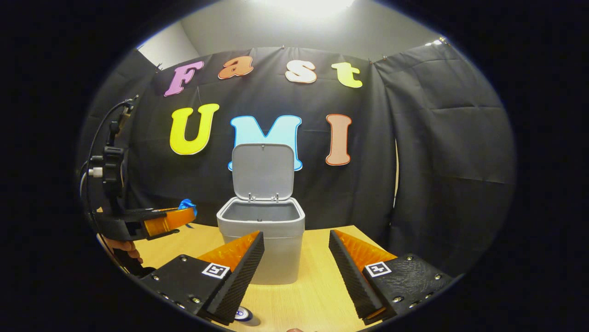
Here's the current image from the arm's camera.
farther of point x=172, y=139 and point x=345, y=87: point x=345, y=87
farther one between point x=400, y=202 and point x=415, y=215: point x=400, y=202
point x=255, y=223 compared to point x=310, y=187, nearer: point x=255, y=223
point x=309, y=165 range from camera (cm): 70.0
